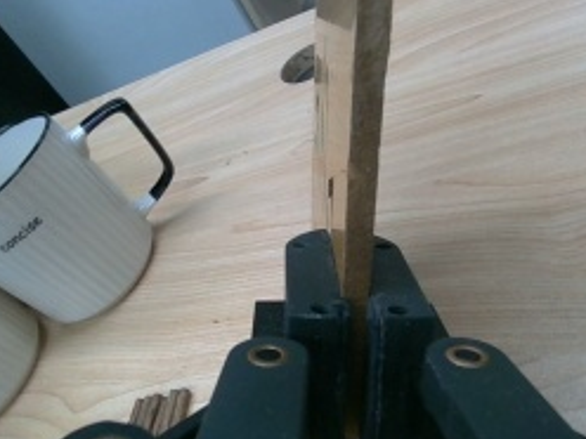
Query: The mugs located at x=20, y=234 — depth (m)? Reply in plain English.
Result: In camera coordinates, the mugs located at x=20, y=234 has a depth of 0.251 metres.
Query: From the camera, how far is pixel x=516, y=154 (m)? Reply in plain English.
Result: Relative to the camera, pixel x=516, y=154 sits at a depth of 0.237 metres.
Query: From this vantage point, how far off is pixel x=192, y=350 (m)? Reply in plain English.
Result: Along the camera's viewing axis, pixel x=192, y=350 is 0.250 metres out.
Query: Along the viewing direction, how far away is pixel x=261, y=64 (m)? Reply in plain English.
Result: The camera is separated from pixel x=261, y=64 by 0.420 metres.
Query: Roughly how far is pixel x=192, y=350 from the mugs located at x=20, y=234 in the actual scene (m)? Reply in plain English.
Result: The direct distance between pixel x=192, y=350 and the mugs located at x=20, y=234 works out to 0.102 metres.
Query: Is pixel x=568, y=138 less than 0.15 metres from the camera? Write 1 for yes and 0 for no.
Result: 0
